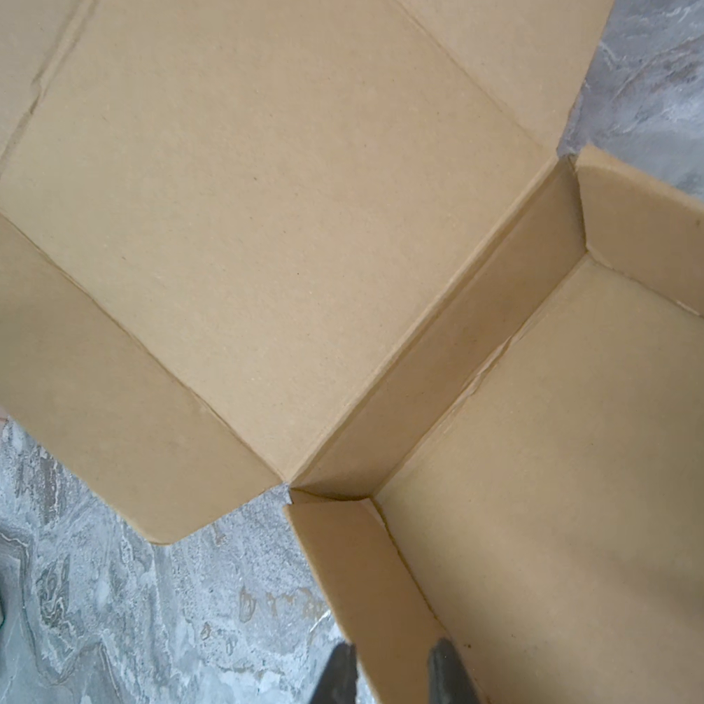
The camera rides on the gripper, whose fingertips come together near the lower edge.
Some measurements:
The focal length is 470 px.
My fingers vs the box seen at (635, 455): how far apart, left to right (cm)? 8.3 cm right
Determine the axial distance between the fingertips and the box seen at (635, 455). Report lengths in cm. approximately 7.8 cm
